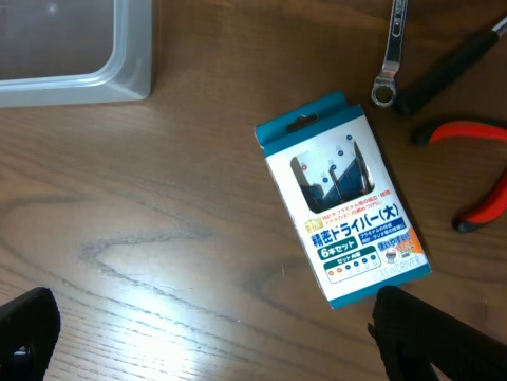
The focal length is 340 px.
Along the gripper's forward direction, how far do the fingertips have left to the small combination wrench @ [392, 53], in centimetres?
20.4 centimetres
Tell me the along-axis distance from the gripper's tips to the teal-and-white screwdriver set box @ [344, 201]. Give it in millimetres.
150 millimetres
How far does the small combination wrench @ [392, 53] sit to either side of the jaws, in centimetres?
13.6 centimetres to the right
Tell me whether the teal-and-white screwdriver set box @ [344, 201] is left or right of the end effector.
right
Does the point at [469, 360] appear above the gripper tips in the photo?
no
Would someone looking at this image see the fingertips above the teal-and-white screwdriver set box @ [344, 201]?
no
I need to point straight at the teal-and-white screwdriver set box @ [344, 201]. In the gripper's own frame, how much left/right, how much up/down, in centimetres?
9.7 centimetres to the right, 4.0 centimetres down
